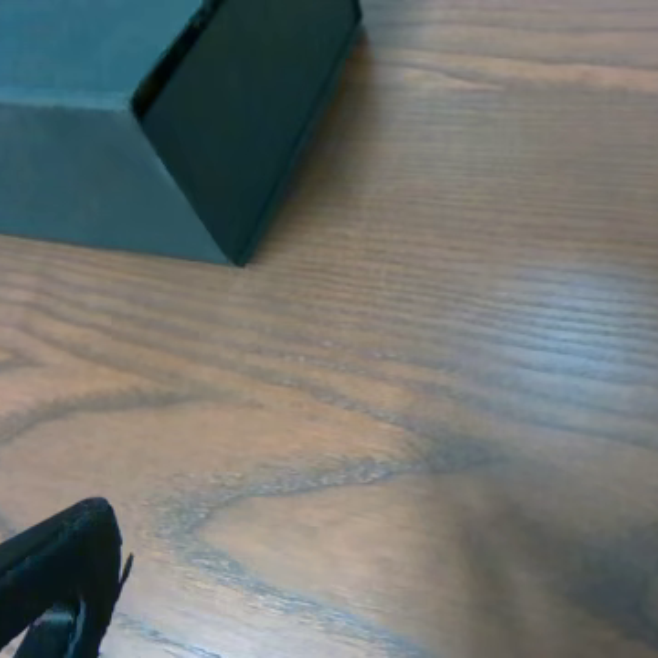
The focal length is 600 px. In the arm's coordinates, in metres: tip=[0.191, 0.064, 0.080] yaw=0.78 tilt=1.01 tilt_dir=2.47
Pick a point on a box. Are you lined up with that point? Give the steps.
Box: at (81, 121)
Where the gripper would land, going straight down: (455, 614)
Error right in the picture ≈ -0.104 m
Error up in the picture ≈ 0.132 m
Picture right, in the arm's axes = (cos(yaw), sin(yaw)) = (cos(0.78), sin(0.78)) = (0.711, 0.703)
Picture up, in the arm's axes = (-sin(yaw), cos(yaw)) = (-0.703, 0.711)
Move = error right · picture right + error up · picture up = -0.104 · (0.711, 0.703) + 0.132 · (-0.703, 0.711) = (-0.167, 0.021) m
Goal = tip + move = (0.191, 0.064) + (-0.167, 0.021) = (0.024, 0.085) m
Length of the move = √((-0.167)² + 0.021²) = 0.168 m
Lined up (within 0.02 m)? 0.168 ≥ 0.02, so no
